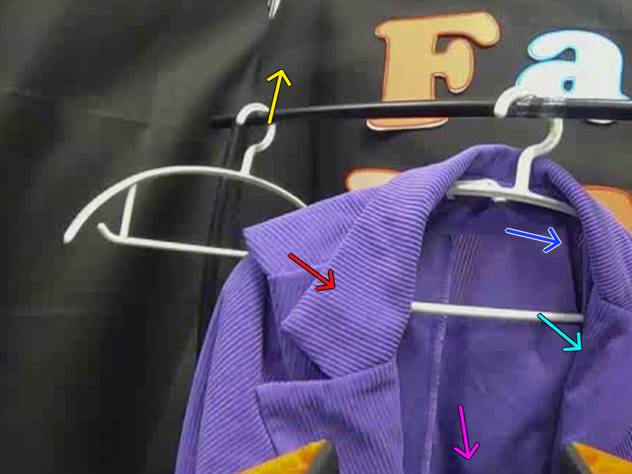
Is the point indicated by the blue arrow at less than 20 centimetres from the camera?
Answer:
nope
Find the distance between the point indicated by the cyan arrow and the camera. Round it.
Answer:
30 centimetres
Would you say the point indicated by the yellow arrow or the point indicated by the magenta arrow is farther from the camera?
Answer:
the point indicated by the yellow arrow
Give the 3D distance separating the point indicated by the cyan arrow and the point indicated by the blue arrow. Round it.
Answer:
10 centimetres
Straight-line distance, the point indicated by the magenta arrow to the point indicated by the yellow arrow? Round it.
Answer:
100 centimetres
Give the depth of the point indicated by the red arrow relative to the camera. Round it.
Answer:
28 centimetres
